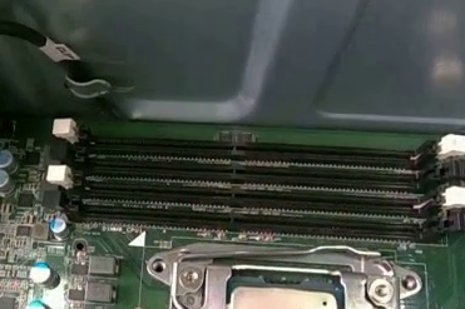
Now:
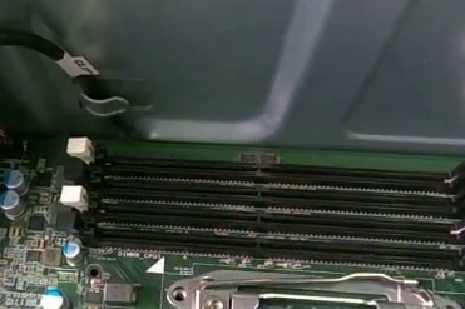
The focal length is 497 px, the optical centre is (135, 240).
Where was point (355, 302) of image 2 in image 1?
[321, 272]
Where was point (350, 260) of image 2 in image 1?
[318, 233]
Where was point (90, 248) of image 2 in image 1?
[76, 223]
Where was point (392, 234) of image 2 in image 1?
[359, 209]
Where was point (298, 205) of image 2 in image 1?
[272, 182]
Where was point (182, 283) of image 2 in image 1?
[161, 255]
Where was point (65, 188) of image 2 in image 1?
[51, 167]
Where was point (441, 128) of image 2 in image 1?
[408, 107]
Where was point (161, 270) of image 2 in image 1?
[141, 244]
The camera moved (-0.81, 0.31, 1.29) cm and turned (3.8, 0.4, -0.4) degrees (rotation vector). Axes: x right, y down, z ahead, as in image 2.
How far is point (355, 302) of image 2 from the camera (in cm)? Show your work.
In image 1: (321, 272)
Lens distortion: small
Corrected for the turn = (321, 272) rotated by (-3.8, -0.4, 0.4) degrees = (318, 306)
Parallax in x = 318 - 355 = -37 px
Pixels from centre = 318 - 135 = 183 px
Depth = (focal length * move right - pixels from centre * move ahead) / parallax = (497 * (-0.81) - 183 * 1.29) / (-37) = (-402.57 - 236.07) / (-37) = -638.64 / (-37) = 17.3 cm
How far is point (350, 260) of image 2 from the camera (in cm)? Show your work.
In image 1: (318, 233)
Lens distortion: small
Corrected for the turn = (318, 233) rotated by (-3.8, -0.4, 0.4) degrees = (314, 267)
Parallax in x = 314 - 350 = -36 px
Pixels from centre = 314 - 135 = 179 px
Depth = (focal length * move right - pixels from centre * move ahead) / parallax = (497 * (-0.81) - 179 * 1.29) / (-36) = (-402.57 - 230.91) / (-36) = -633.48 / (-36) = 17.6 cm
